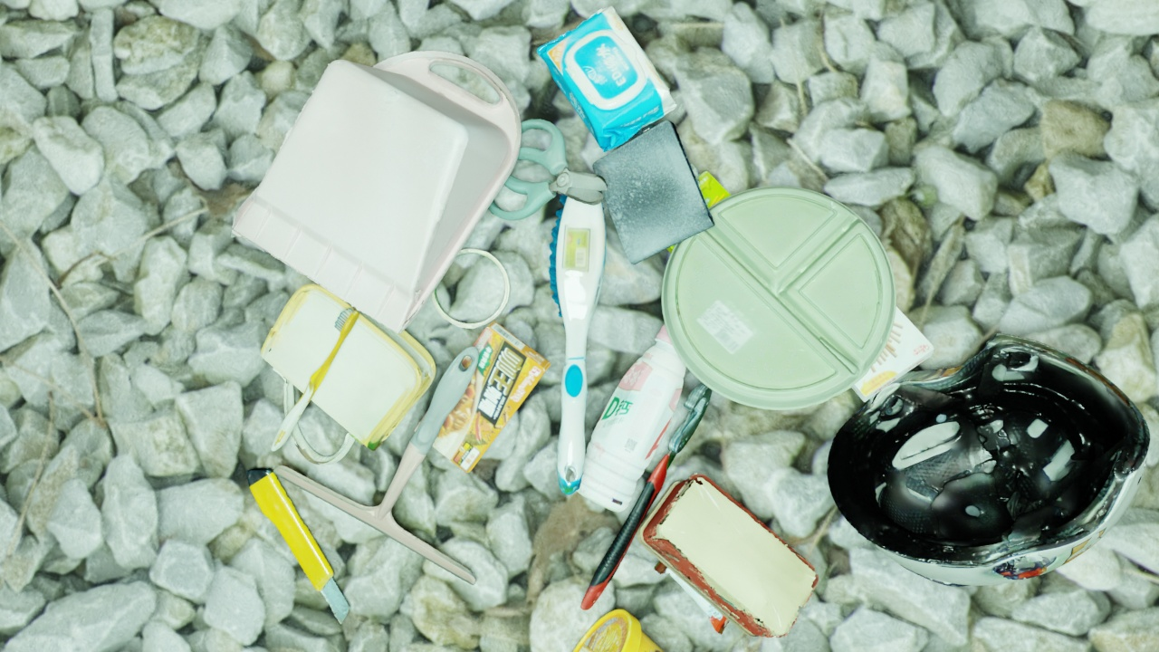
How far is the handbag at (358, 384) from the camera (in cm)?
88.6
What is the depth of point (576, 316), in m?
0.82
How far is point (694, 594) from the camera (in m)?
0.87
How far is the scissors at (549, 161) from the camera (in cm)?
84.6
